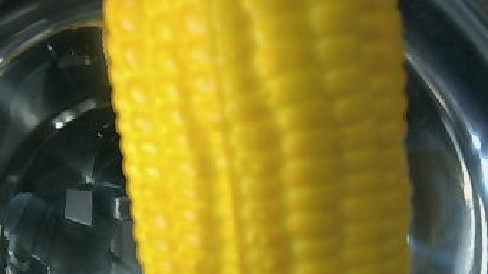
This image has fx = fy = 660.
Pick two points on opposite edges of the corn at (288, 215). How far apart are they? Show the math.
Physical span ≈ 4.5 cm
Edge pixels: (135, 222), (409, 211)
Span in pixels = √((409 - 135)² + (222 - 211)²) = 274 px
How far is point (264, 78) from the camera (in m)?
0.093
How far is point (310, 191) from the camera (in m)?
0.099
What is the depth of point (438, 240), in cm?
22.7
